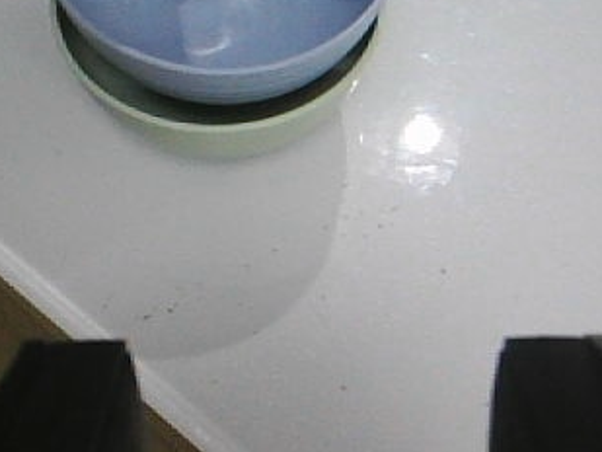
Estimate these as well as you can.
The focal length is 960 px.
range to the point at (351, 339) (centimetres): 37.8
the point at (34, 94) camera distance (centimetres): 42.3
depth order the point at (301, 215) vs the point at (205, 73) - farther: point at (301, 215)
